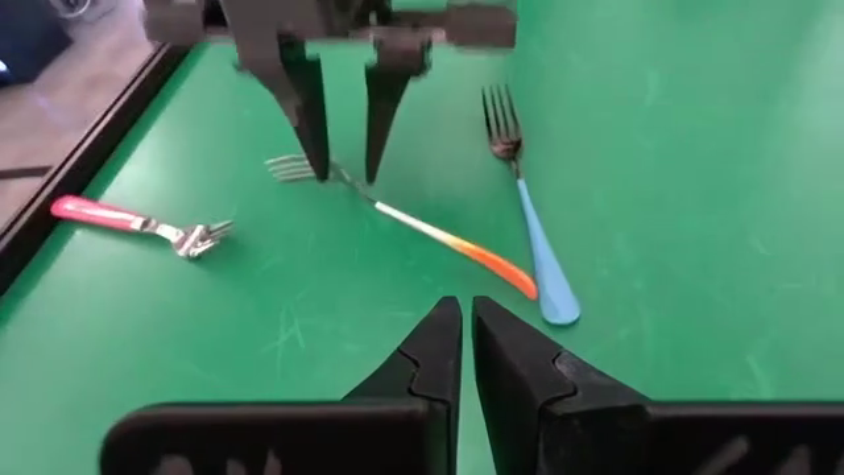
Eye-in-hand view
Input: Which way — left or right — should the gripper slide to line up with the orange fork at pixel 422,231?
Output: left
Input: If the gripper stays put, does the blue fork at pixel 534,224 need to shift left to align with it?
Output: yes
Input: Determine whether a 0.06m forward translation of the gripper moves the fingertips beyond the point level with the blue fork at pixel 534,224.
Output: no
